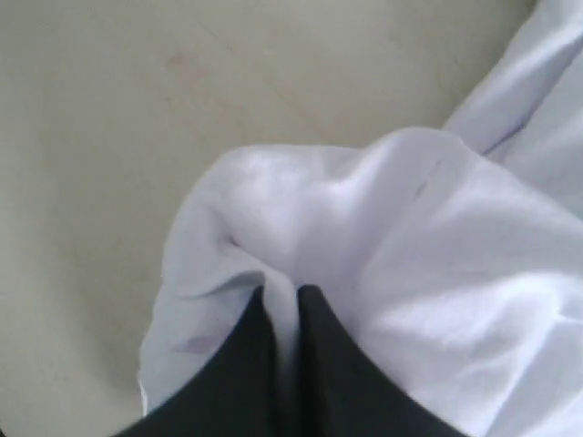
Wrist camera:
Going by depth from the camera, is pixel (x=107, y=76) the nearer one relative to pixel (x=296, y=394)?
=> No.
Going by depth from the camera, is pixel (x=190, y=397) the nearer one relative to pixel (x=211, y=116)?
=> Yes.
How much distance separates the camera from pixel (x=86, y=309)? Reply in plain English.
=> It's 250 millimeters away.
Quick one: depth of pixel (x=105, y=125)? Reply in plain English.
=> 259 millimeters.
Is pixel (x=91, y=419) at less than 100 millimeters from the camera?
=> No.
Using depth, how far is pixel (x=190, y=397) from pixel (x=91, y=419)? Reply in plain English.
=> 217 millimeters or so.
